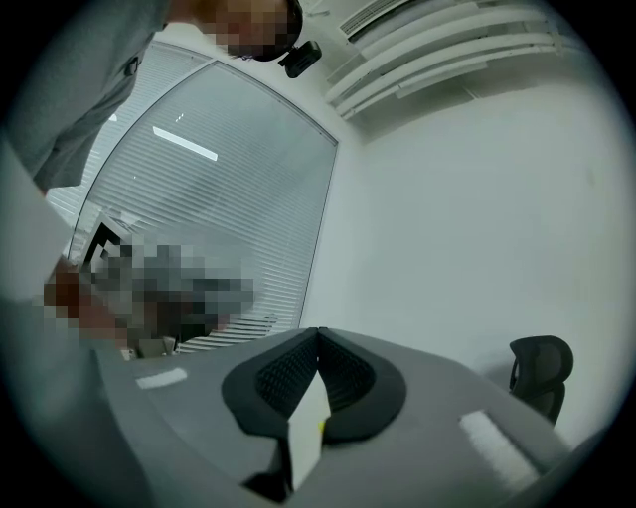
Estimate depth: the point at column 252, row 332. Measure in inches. Around 24.0 in.
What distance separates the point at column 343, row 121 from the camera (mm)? Around 1193 mm.
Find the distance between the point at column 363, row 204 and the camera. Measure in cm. Around 101.8 cm.
